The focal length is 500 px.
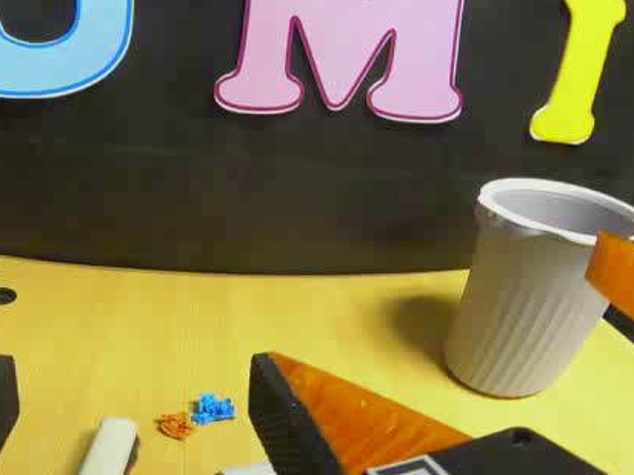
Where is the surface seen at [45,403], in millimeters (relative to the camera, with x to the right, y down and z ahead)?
(-267, 220, 451)

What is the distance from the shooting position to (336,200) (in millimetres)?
730

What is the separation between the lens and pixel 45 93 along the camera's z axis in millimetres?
511

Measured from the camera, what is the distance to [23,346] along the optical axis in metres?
0.524

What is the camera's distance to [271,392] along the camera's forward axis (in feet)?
0.459

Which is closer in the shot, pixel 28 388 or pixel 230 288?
pixel 28 388

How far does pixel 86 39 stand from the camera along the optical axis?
48.7 centimetres

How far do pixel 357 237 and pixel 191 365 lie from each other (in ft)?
1.118

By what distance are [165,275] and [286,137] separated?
1.038ft

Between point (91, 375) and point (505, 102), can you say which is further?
point (505, 102)

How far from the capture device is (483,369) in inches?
22.02

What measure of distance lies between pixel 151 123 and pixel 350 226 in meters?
0.348

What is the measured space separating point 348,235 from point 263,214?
14.5 cm

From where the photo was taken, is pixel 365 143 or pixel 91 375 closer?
pixel 91 375

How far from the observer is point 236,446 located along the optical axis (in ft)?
1.536

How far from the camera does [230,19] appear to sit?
0.530 metres

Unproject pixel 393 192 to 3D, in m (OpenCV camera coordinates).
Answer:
(0.117, -0.071, 0.742)

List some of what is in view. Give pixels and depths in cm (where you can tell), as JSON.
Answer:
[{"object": "wooden desktop", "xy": [128, 315], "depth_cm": 63.9}, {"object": "white ribbed garbage bin", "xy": [536, 292]}]
